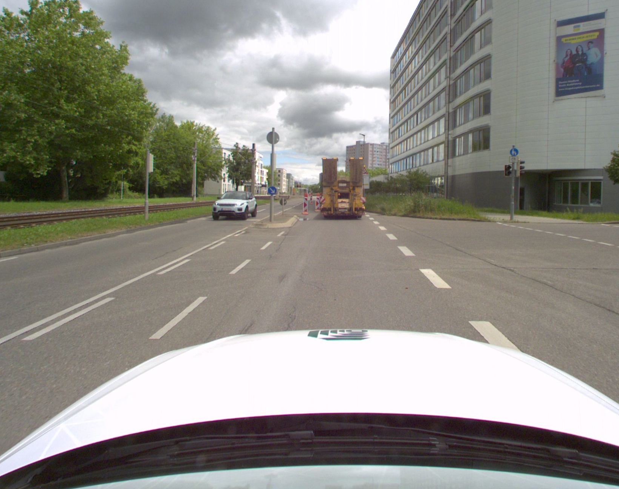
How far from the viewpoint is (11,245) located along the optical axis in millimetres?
9889

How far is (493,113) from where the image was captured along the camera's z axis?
102 feet

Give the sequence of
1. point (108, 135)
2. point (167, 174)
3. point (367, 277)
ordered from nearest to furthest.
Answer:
1. point (367, 277)
2. point (108, 135)
3. point (167, 174)

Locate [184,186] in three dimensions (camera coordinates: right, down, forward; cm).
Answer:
(-2676, -1268, 8018)

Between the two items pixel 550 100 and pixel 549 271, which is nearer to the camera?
pixel 549 271

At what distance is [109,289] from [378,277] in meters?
4.42

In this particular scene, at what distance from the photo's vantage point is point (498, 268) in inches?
285

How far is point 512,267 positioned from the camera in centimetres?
735

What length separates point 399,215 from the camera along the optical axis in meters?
23.3

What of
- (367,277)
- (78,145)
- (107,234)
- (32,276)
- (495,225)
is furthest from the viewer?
(78,145)

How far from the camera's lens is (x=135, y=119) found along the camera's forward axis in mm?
32870

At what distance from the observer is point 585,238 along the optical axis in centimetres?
1108

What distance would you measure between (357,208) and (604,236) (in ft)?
37.0

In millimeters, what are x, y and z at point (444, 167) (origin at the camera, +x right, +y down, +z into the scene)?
(16607, -9330, 43054)

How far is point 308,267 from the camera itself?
25.5ft

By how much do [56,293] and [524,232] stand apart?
1362 cm

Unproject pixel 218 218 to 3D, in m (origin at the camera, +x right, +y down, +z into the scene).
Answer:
(-5.17, -1.56, 21.47)

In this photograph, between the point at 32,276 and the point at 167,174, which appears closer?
the point at 32,276

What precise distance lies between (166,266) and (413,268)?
510cm

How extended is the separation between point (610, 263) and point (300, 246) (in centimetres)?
737

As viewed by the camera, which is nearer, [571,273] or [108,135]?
[571,273]

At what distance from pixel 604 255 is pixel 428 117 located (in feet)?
149

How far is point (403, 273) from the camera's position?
695 cm
